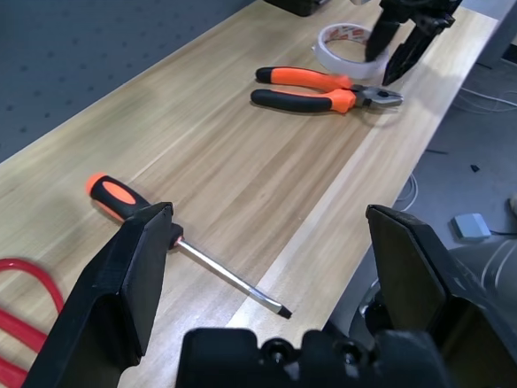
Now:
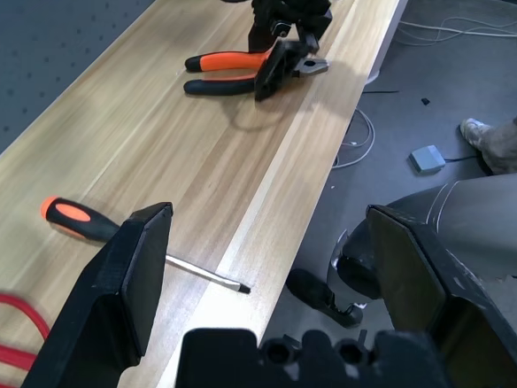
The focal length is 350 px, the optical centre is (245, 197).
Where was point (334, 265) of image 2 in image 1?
[362, 312]
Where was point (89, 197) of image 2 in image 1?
[136, 182]
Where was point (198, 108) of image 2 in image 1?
[262, 118]
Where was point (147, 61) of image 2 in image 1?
[218, 66]
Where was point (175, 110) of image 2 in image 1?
[238, 115]
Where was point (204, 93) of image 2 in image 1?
[270, 105]
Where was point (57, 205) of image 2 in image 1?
[105, 183]
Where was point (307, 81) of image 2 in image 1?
[377, 111]
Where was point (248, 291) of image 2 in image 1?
[288, 315]
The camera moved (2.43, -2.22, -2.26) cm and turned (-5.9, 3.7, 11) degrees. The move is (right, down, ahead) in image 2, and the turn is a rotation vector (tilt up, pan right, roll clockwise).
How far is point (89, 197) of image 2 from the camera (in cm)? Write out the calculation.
In image 1: (136, 182)
Lens distortion: small
Corrected for the turn = (136, 182) rotated by (5.9, -3.7, -11) degrees = (106, 169)
Disparity in y = 169 − 197 = -28 px
Pixels from centre = 169 − 197 = -28 px
Depth = (focal length × move down − pixels from centre × move ahead) ÷ disparity = (350 × (-2.22) − (-28) × (-2.26)) ÷ (-28) = (-777 − 63.28) ÷ (-28) = -840.28 ÷ (-28) = 30.0 cm
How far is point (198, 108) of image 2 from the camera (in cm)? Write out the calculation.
In image 1: (262, 118)
Lens distortion: small
Corrected for the turn = (262, 118) rotated by (5.9, -3.7, -11) degrees = (220, 80)
Disparity in y = 80 − 108 = -28 px
Pixels from centre = 80 − 197 = -117 px
Depth = (focal length × move down − pixels from centre × move ahead) ÷ disparity = (350 × (-2.22) − (-117) × (-2.26)) ÷ (-28) = (-777 − 264.42) ÷ (-28) = -1041.42 ÷ (-28) = 37.2 cm
